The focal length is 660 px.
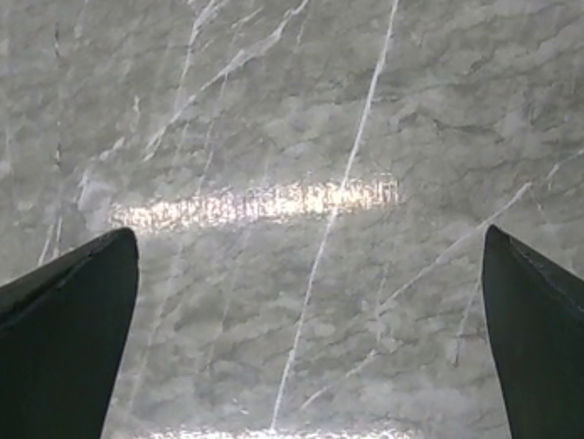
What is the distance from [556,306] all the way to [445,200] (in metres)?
0.211

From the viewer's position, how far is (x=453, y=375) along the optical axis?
0.301 metres

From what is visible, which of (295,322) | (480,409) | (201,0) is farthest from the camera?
(201,0)

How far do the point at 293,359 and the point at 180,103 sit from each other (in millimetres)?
147

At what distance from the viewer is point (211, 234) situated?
348 millimetres

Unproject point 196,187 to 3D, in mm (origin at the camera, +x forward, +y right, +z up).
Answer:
(352, -50, 17)

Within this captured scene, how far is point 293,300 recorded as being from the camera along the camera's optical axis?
0.330 meters

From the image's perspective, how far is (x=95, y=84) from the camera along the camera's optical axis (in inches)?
14.89

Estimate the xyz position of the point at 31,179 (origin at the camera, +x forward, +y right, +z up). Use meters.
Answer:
(0.390, -0.150, 0.024)

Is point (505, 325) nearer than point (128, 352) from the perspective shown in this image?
Yes

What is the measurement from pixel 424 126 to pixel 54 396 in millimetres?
236

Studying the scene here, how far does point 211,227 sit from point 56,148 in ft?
0.360

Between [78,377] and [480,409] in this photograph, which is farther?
[480,409]

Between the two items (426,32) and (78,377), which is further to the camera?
(426,32)

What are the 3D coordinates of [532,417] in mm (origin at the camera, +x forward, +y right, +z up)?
(113, 41, -34)

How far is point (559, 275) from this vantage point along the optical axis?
11.2 centimetres

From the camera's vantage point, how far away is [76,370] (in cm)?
12.0

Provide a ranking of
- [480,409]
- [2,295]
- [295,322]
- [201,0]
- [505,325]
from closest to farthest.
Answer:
[2,295] < [505,325] < [480,409] < [295,322] < [201,0]

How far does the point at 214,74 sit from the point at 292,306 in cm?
12.9

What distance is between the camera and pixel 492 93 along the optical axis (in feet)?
0.988

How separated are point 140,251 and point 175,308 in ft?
0.121

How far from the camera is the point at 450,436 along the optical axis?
0.987 feet

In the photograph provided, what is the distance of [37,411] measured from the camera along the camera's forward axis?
105 millimetres
